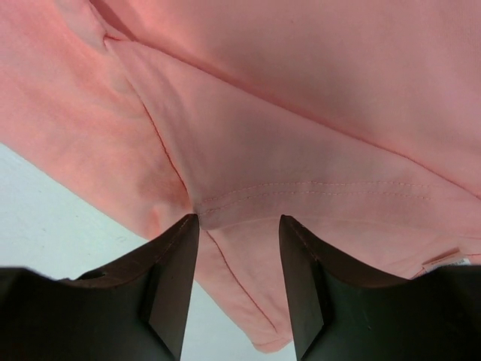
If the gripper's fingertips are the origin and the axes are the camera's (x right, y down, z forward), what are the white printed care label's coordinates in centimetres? 14.1, 3.2, 4.4
